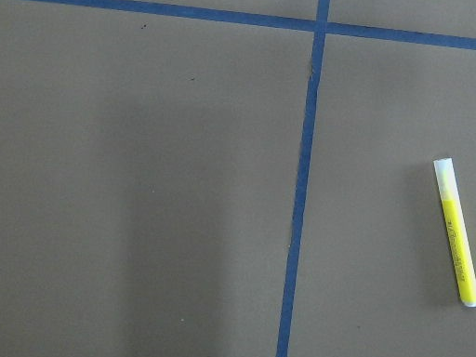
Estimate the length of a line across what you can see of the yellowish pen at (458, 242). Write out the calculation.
Actual size ≈ 13.4 cm
Endpoints: (442, 159), (471, 305)
Apparent size = √((471 - 442)² + (305 - 159)²) = 149 px
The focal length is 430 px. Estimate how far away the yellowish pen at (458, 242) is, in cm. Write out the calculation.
Depth = focal length × actual size / apparent size = 430 × 13.4 / 149 = 38.7 cm
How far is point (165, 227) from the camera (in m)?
0.39
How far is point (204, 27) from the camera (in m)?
0.39
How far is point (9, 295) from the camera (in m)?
0.39
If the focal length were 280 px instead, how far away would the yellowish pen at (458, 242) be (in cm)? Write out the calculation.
Depth = focal length × actual size / apparent size = 280 × 13.4 / 149 = 25.2 cm
